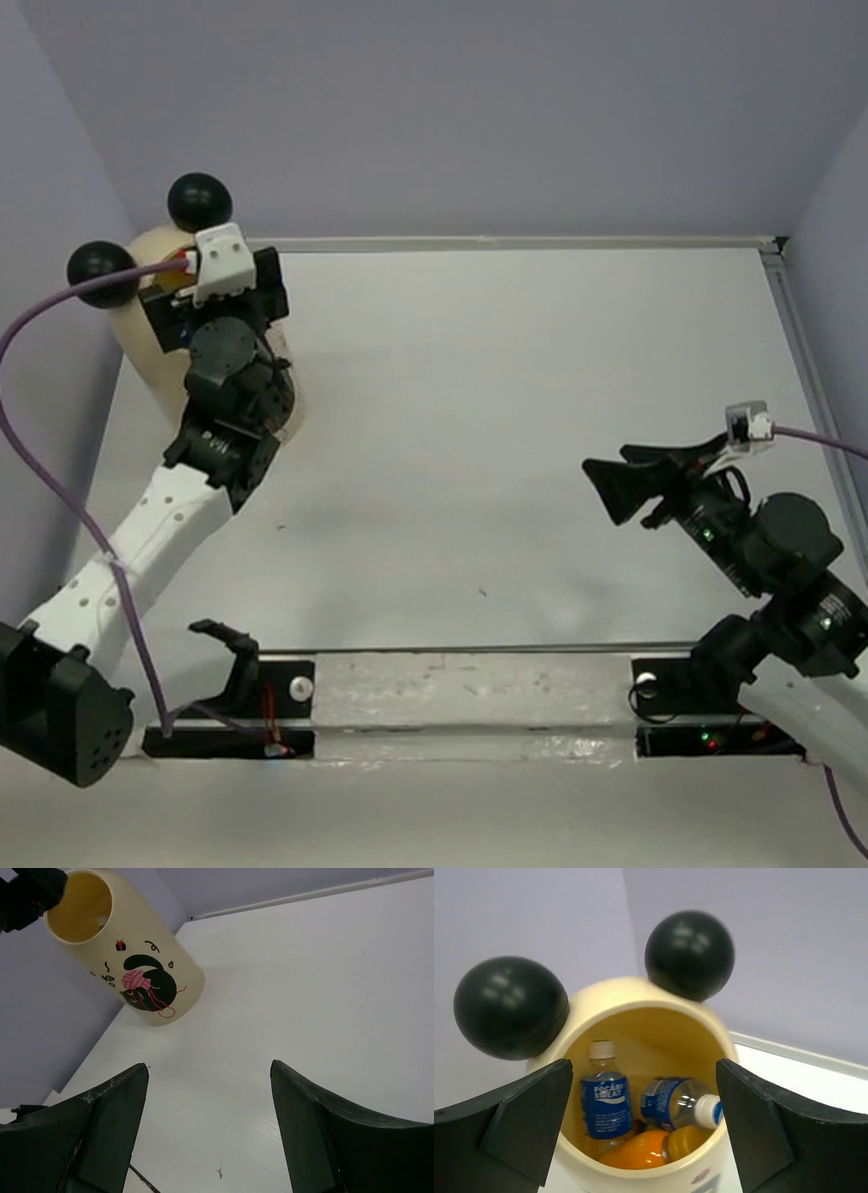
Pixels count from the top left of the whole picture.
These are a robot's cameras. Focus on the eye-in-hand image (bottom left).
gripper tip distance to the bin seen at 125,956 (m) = 0.413
